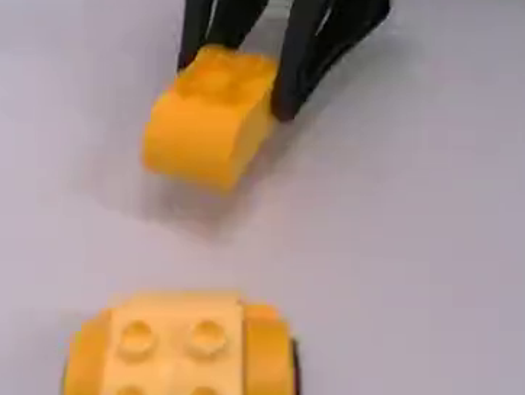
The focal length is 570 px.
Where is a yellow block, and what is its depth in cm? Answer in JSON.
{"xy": [212, 121], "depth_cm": 17.7}
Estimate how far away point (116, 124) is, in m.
0.245
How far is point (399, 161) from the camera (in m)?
0.226
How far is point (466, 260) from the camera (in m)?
0.195
